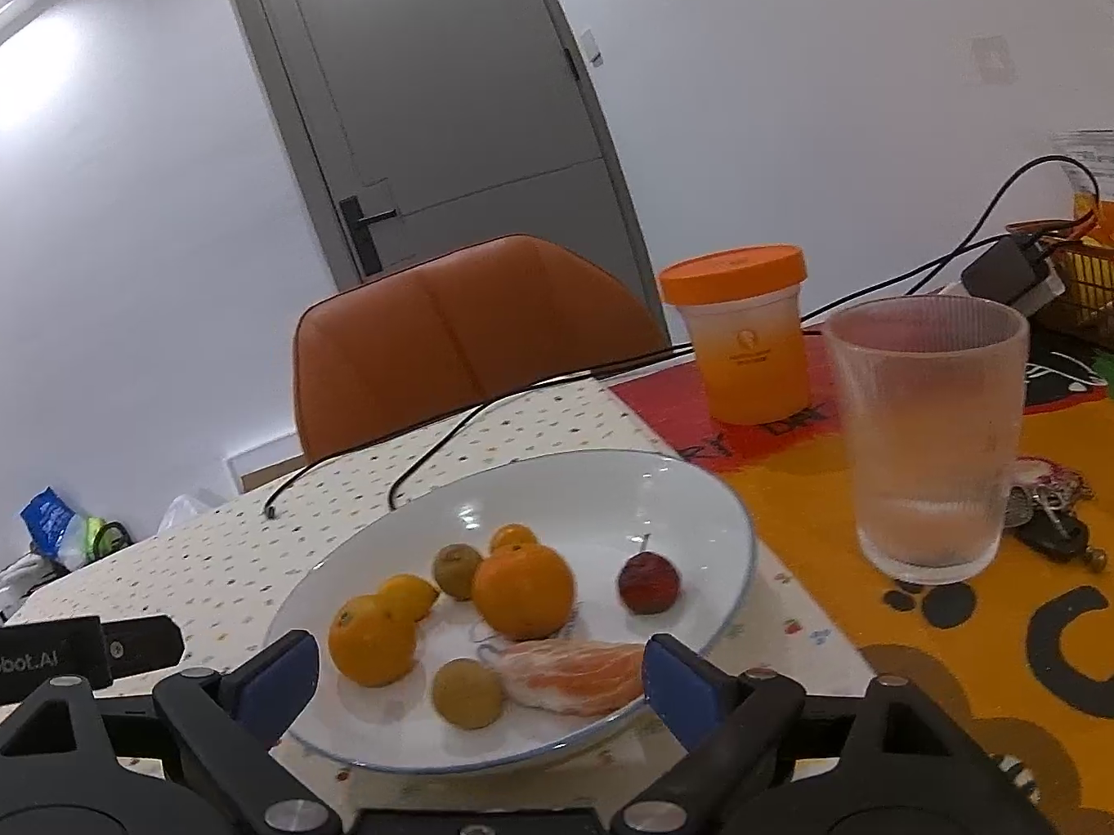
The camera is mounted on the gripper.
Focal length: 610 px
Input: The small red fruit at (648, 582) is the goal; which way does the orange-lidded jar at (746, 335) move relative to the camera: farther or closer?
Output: closer
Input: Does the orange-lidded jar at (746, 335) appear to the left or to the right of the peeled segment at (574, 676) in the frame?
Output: right
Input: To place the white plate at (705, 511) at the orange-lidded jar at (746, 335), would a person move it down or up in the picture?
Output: up
